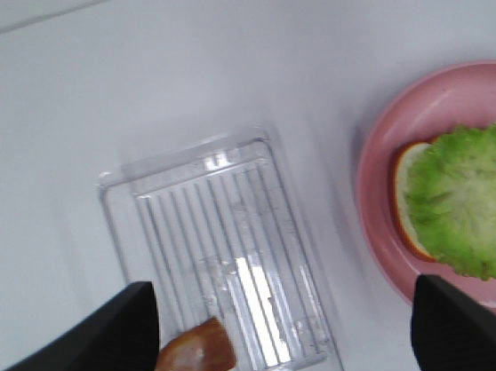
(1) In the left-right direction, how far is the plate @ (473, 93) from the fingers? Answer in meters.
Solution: Right: 0.157m
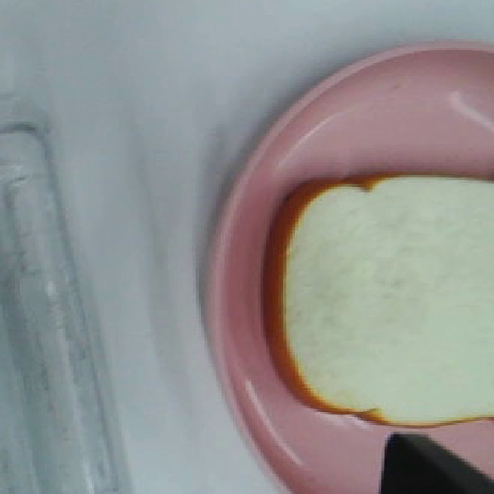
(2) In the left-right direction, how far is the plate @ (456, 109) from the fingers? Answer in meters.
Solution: Right: 0.134m
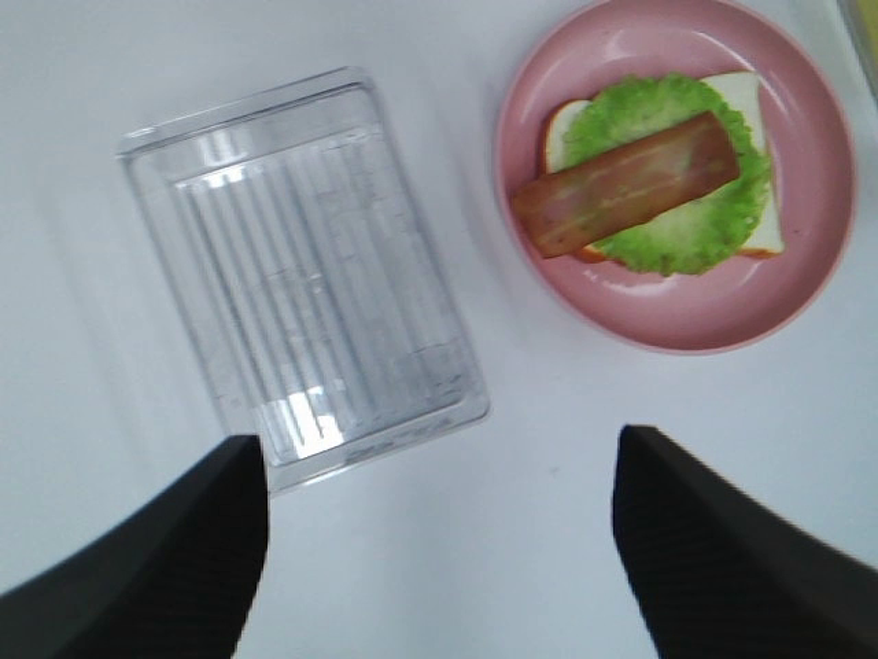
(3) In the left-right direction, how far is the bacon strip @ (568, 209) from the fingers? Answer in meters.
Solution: Right: 0.076m
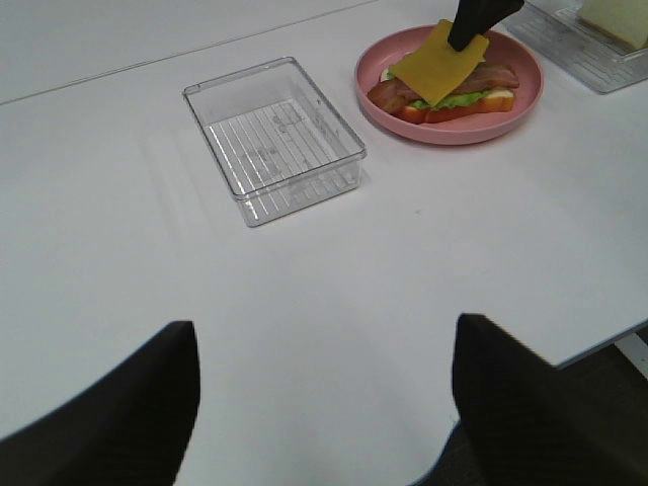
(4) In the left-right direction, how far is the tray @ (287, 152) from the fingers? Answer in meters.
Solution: Left: 0.032m
